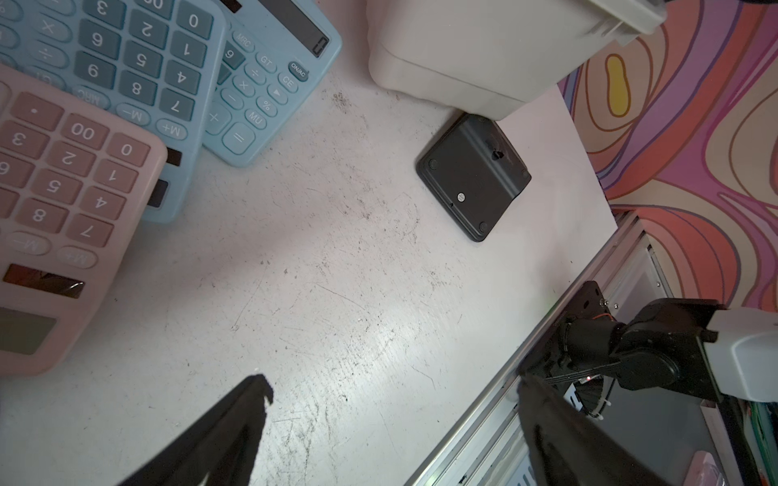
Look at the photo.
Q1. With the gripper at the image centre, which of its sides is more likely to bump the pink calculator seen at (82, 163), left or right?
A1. Left.

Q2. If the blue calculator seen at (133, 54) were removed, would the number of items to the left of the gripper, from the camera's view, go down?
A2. Yes.

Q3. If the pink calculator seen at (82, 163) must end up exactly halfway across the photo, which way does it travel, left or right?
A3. Right.

